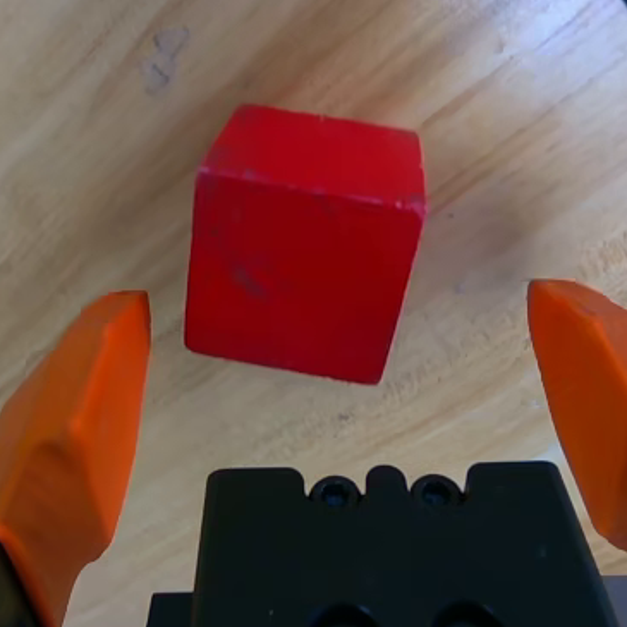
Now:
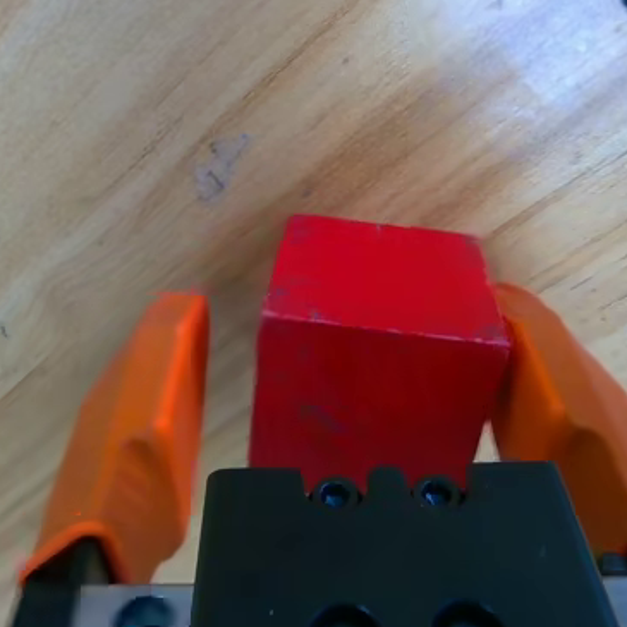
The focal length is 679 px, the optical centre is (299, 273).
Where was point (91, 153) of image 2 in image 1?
[44, 47]
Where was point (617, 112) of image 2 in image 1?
[535, 0]
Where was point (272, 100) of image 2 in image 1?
out of view
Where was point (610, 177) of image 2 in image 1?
[532, 67]
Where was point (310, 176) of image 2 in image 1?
[248, 67]
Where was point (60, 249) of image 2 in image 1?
[20, 145]
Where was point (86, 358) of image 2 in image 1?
[48, 254]
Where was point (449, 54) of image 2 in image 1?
out of view
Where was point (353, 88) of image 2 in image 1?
out of view
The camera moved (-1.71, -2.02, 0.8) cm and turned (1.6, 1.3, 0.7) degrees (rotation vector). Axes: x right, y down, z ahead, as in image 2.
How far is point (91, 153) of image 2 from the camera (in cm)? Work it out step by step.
In image 1: (44, 47)
Lens distortion: small
With the camera's turn undone = (44, 47) rotated by (-1.6, -1.3, -0.7) degrees = (26, 69)
Disparity in y = 69 - 153 = -84 px
Pixels from centre = 69 - 273 = -204 px
Depth = (focal length × move down - pixels from centre × move ahead) / disparity = (679 × (-2.02) - (-204) × 0.8) / (-84) = (-1371.58 - (-163.2)) / (-84) = -1208.38 / (-84) = 14.4 cm
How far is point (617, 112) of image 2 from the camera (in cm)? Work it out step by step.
In image 1: (535, 0)
Lens distortion: small
With the camera's turn undone = (535, 0) rotated by (-1.6, -1.3, -0.7) degrees = (512, 21)
Disparity in x = 512 - 617 = -105 px
Pixels from centre = 512 - 299 = 213 px
Depth = (focal length × move right - pixels from centre × move ahead) / disparity = (679 × (-1.71) - 213 × 0.8) / (-105) = (-1161.09 - 170.4) / (-105) = -1331.49 / (-105) = 12.7 cm
